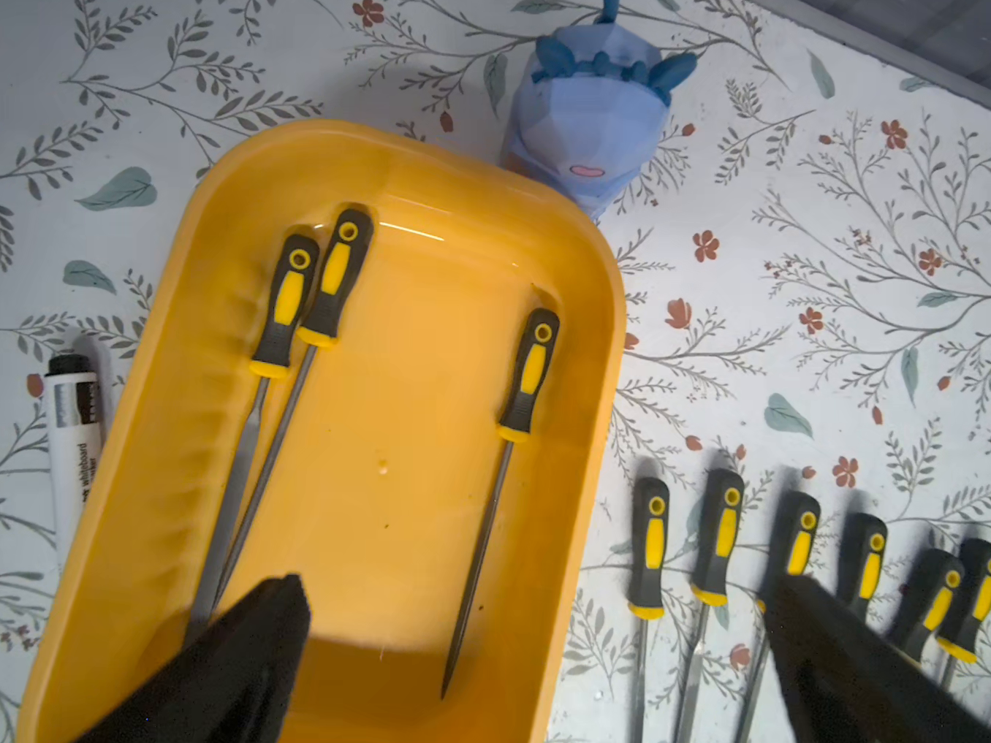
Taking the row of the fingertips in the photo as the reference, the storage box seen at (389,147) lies above it.
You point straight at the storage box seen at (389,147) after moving 5.2 centimeters to the left and 6.0 centimeters up.
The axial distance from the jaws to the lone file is 13.6 centimeters.
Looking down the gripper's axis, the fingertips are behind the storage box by 13.1 centimeters.
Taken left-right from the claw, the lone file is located 0.1 centimeters to the right.
